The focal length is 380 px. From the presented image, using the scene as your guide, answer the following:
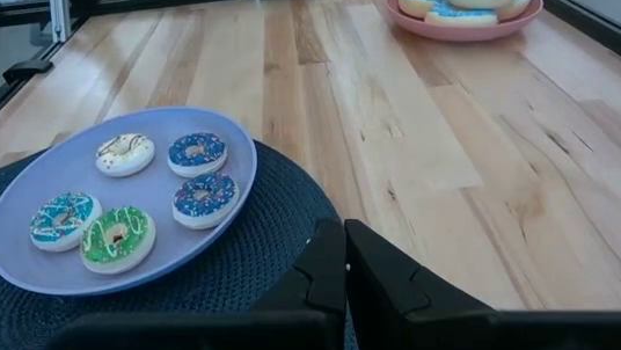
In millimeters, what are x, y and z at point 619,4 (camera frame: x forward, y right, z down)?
(2364, 1953, -1082)

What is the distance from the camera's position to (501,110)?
1.180 feet

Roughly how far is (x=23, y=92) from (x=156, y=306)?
1.320 ft

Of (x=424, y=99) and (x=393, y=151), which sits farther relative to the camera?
(x=424, y=99)

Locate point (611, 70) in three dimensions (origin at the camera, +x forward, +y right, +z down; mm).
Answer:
(397, 318, -111)

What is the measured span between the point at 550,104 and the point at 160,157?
370 millimetres

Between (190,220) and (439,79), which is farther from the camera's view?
(439,79)

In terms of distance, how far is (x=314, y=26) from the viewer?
1.788 feet

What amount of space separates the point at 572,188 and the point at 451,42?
25.9cm

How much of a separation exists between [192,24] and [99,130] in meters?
0.314

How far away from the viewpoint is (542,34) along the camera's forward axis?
469 mm

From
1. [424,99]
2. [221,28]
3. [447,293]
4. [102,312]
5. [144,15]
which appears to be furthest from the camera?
[144,15]

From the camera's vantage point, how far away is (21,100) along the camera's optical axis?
0.451 metres

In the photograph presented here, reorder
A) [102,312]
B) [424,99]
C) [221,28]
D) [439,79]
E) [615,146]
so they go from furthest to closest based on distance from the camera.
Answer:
[221,28]
[439,79]
[424,99]
[615,146]
[102,312]

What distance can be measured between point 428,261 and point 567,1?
46.5 centimetres

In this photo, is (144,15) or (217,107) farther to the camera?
(144,15)

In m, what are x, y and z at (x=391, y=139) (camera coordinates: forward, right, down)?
(0.341, 0.073, -0.032)

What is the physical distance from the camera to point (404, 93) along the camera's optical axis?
1.298ft

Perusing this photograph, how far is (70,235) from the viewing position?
0.256 meters

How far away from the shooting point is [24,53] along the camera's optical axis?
553 mm

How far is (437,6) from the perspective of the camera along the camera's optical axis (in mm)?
470

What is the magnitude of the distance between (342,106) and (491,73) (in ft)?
0.565

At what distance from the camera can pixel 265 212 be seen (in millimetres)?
282
